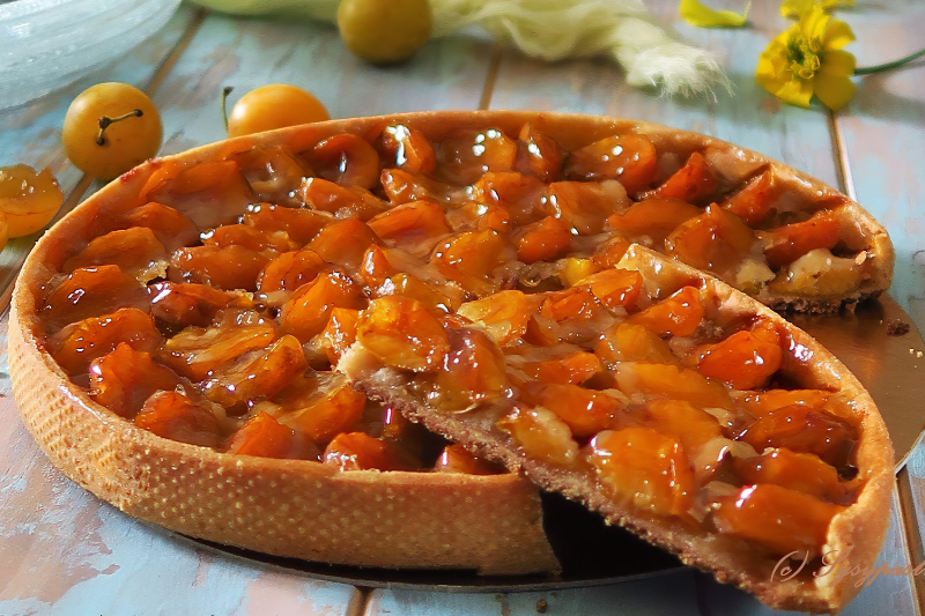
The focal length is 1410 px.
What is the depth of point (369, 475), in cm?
30.4
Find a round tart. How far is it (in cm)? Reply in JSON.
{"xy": [370, 258], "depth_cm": 36.6}
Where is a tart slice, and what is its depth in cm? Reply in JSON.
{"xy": [657, 417], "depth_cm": 31.2}
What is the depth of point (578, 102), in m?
0.54
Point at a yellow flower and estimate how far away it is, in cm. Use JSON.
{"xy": [809, 61], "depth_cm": 52.7}
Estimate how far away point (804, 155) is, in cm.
49.8
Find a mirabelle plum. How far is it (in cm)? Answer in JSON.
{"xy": [776, 518], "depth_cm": 29.0}
